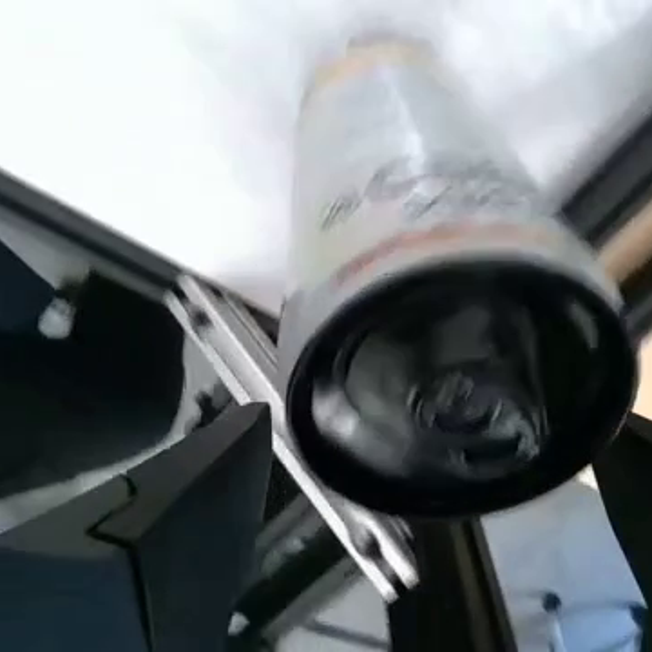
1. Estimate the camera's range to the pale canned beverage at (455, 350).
The pale canned beverage at (455, 350) sits about 0.094 m away.
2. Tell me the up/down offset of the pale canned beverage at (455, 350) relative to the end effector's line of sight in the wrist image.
That's 0.020 m up, gripper frame.
